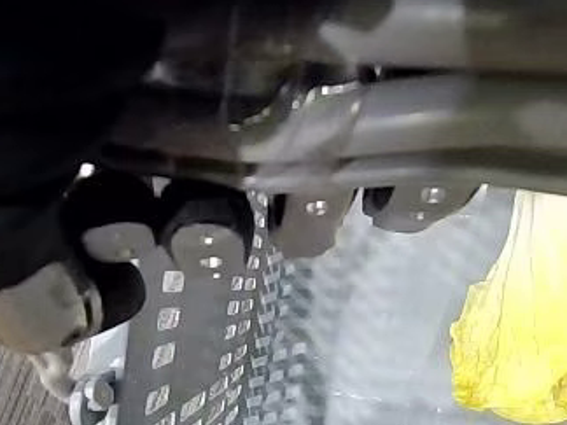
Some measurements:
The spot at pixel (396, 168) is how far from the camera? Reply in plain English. Judging by eye, the spot at pixel (396, 168) is 7.4 centimeters from the camera.
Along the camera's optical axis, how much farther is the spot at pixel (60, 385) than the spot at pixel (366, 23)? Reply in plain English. Along the optical axis, the spot at pixel (60, 385) is offset behind the spot at pixel (366, 23) by 6.3 centimeters.
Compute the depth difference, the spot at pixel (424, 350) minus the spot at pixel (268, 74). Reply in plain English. The spot at pixel (424, 350) is more remote from the camera than the spot at pixel (268, 74) by 26.4 centimeters.
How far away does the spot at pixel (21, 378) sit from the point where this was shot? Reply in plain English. Judging by eye, the spot at pixel (21, 378) is 97.5 centimeters from the camera.
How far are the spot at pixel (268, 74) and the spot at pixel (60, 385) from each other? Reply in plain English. The Euclidean distance from the spot at pixel (268, 74) to the spot at pixel (60, 385) measures 10.1 centimeters.
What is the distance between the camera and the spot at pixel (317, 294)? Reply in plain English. The camera depth at the spot at pixel (317, 294) is 34.6 centimeters.
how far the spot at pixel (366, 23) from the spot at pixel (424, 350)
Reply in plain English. Taking depth into account, the spot at pixel (366, 23) and the spot at pixel (424, 350) are 30.1 centimeters apart.
